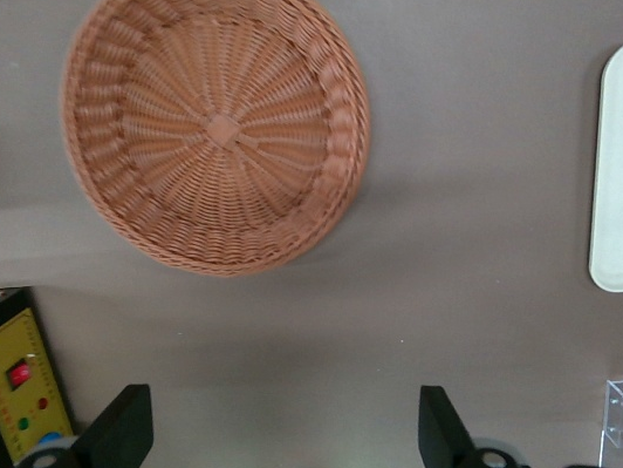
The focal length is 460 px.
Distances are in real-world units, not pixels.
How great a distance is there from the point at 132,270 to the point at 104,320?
0.268ft

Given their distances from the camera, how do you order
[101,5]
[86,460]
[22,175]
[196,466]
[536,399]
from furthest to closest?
1. [196,466]
2. [536,399]
3. [22,175]
4. [101,5]
5. [86,460]

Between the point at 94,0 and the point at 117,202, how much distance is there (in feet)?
0.656

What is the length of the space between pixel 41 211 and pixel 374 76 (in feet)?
1.325

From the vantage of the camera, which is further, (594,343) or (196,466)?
(196,466)

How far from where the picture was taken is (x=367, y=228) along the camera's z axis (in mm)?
510

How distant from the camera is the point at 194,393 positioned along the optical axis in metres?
0.591

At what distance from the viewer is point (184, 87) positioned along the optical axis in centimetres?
46.6

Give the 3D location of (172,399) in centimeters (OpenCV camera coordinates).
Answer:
(-18.3, 21.8, 59.5)

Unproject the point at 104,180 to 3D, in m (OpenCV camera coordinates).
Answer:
(-0.210, -0.054, 0.467)

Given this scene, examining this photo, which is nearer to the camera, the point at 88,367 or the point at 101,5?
the point at 101,5

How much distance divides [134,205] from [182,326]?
6.56 inches

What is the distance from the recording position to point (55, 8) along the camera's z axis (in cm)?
46.5

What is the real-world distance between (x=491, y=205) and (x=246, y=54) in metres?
0.301

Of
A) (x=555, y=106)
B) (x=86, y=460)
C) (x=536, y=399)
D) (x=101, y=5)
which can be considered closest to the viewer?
(x=86, y=460)

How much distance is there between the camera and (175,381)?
0.587 metres

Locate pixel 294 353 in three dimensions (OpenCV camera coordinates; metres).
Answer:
(-0.021, 0.149, 0.563)

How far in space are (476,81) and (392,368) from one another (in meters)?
0.345

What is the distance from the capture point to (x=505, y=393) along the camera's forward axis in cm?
56.1

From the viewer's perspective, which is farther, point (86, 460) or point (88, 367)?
point (88, 367)

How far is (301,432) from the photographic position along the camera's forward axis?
599mm

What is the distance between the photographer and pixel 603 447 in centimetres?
57.5

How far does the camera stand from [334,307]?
542mm
